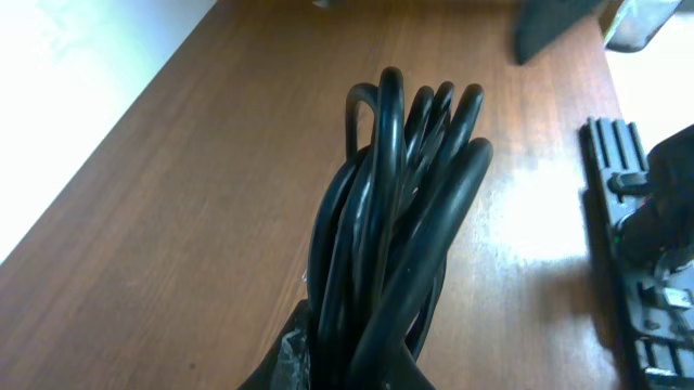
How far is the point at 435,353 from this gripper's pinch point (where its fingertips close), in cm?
30.8

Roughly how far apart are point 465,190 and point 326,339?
4.5 cm

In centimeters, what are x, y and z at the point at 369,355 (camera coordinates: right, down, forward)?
(0.4, 3.0, 6.6)

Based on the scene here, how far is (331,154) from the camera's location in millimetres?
522

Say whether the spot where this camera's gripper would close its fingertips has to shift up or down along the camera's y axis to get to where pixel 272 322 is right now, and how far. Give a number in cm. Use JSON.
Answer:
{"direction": "down", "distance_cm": 10.7}

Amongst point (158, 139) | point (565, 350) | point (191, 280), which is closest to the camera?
point (565, 350)

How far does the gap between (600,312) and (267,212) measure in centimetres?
40.3

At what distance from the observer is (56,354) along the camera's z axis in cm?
39.1

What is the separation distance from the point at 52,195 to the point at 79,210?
0.185ft

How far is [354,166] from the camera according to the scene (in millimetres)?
94

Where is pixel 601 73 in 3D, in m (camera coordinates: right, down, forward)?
(0.418, -0.203, 0.575)

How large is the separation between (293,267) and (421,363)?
7.02 inches

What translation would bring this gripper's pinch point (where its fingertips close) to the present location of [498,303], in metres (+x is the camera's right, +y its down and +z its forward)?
(0.166, 0.084, 0.287)

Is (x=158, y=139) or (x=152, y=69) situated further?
(x=152, y=69)

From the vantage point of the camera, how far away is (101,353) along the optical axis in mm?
387

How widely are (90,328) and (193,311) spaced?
0.121m

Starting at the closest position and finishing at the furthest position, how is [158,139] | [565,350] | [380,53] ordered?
1. [565,350]
2. [158,139]
3. [380,53]

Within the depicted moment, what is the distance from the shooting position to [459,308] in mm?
384

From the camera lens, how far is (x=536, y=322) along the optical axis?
0.369m

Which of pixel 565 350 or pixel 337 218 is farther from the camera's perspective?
pixel 565 350

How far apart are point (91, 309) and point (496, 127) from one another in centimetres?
59.1

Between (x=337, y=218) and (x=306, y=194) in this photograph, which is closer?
(x=337, y=218)

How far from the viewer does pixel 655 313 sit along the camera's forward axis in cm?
33.6

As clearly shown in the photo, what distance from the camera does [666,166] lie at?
30.2 cm

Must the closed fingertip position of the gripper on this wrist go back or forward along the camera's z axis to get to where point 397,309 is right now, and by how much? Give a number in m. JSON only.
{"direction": "back", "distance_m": 0.027}

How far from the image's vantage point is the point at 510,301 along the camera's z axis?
0.383m

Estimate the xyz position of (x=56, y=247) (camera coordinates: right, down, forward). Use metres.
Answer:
(-0.393, 0.070, 0.471)
